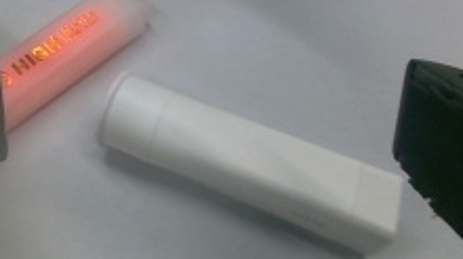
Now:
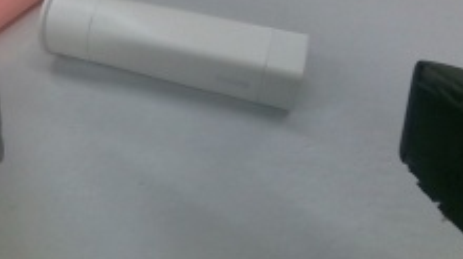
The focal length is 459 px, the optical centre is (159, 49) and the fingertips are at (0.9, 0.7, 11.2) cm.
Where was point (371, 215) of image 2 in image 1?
out of view
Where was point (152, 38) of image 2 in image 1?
[223, 158]
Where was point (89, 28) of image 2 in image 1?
[154, 135]
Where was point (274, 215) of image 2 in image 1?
out of view
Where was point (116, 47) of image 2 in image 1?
[182, 159]
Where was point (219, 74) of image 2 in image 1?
[295, 210]
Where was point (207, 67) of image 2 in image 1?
[282, 200]
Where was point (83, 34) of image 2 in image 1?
[146, 140]
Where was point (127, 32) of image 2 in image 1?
[196, 148]
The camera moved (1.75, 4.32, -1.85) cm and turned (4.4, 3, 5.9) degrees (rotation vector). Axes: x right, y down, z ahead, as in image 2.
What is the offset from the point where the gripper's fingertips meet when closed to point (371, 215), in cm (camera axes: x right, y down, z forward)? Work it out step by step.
In image 1: out of view, so can't triangulate
Estimated depth ≈ 12.6 cm
Right of the camera = (x − centre x) × depth ÷ focal length = (371 − 159) × 12.6 ÷ 459 = 5.8 cm
Down from the camera = (y − centre y) × depth ÷ focal length = (215 − 49) × 12.6 ÷ 459 = 4.6 cm
Offset = (right, down, depth) − fingertips = (5.8, 4.6, 12.6) − (0.9, 0.7, 11.2) = (4.9, 3.9, 1.4) cm
Would closing now pinch that exact spot? no
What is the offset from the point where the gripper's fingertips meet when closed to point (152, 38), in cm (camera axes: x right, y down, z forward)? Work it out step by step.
In image 1: (223, 158)
Lens distortion: small
Corrected for the turn = (223, 158) rotated by (-4.4, -3, -5.9) degrees = (213, 189)
Disparity in y = 189 − 38 = 151 px
Pixels from centre = 189 − 49 = 140 px
Depth = (focal length × move down − pixels from centre × move ahead) ÷ disparity = (459 × 4.32 − 140 × (-1.85)) ÷ 151 = (1982.88 − (-259)) ÷ 151 = 2241.88 ÷ 151 = 14.8 cm
Right of the camera = (x − centre x) × depth ÷ focal length = (152 − 159) × 14.8 ÷ 459 = -0.2 cm
Down from the camera = (y − centre y) × depth ÷ focal length = (38 − 49) × 14.8 ÷ 459 = -0.4 cm
Offset = (right, down, depth) − fingertips = (-0.2, -0.4, 14.8) − (0.9, 0.7, 11.2) = (-1.1, -1.1, 3.6) cm
Would closing now pinch that exact spot? no
